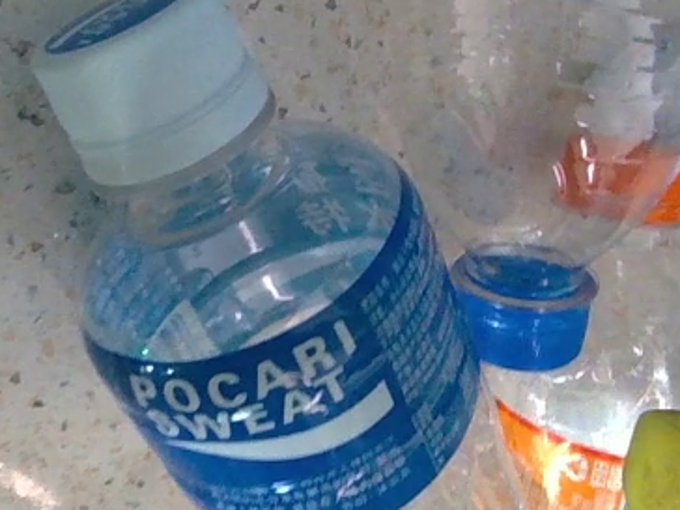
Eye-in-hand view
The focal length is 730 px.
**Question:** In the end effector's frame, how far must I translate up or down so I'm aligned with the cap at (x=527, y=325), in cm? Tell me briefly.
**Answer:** Move the gripper 2.8cm down.

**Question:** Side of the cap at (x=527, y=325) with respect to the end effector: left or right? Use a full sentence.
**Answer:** With the gripper as reference, the cap at (x=527, y=325) sits to the right.

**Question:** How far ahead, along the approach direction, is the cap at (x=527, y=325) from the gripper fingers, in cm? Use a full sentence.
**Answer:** The forward distance from the fingertips along the gripper's pointing direction to the cap at (x=527, y=325) is 6.0cm.

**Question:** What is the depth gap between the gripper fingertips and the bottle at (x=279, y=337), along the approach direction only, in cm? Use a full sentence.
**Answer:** Counting only the direction the gripper points, the bottle at (x=279, y=337) is ahead of the jaw tips by 1.4cm.

